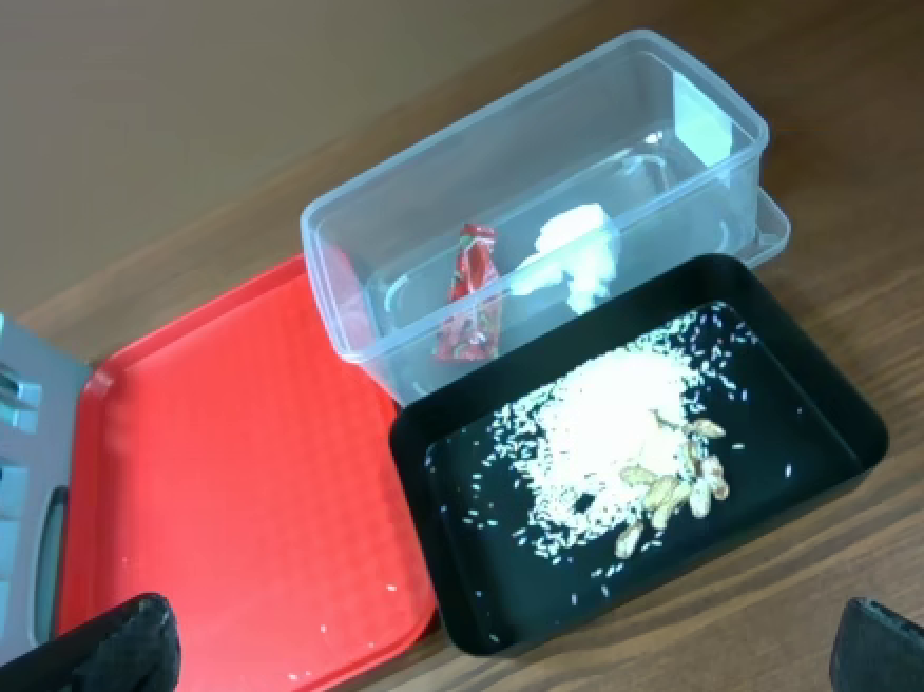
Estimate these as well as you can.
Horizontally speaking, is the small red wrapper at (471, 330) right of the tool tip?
Nope.
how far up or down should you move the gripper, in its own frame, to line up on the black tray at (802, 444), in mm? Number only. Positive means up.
-137
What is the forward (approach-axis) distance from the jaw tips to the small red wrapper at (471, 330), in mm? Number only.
356
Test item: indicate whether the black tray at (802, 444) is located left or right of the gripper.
right
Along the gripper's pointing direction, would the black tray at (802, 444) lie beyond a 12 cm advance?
Yep.
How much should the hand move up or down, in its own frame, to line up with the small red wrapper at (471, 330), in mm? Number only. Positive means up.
-90
